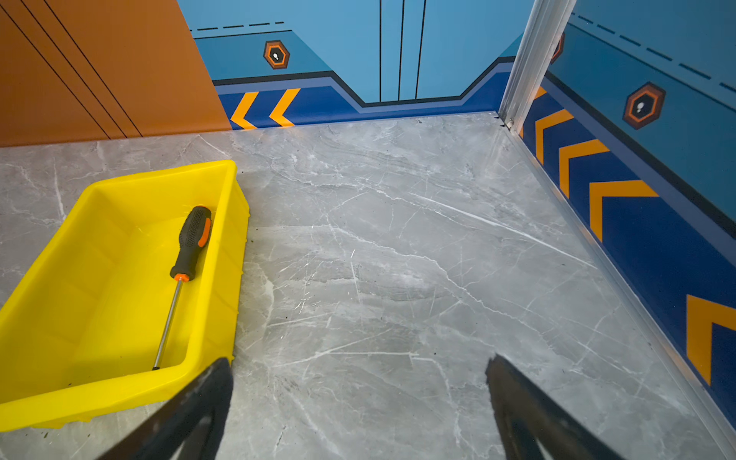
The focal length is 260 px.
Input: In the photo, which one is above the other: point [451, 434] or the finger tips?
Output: the finger tips
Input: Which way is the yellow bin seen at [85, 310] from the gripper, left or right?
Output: left
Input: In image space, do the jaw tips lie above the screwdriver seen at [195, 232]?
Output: no
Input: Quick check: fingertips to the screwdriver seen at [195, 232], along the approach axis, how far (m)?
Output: roughly 0.219 meters
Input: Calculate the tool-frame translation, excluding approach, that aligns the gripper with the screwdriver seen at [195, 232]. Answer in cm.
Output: 20.8 centimeters left; 6.1 centimeters down
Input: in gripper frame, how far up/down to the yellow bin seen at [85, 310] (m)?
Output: 0.113 meters down
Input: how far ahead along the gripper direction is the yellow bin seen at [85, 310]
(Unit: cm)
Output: roughly 14.7 centimeters
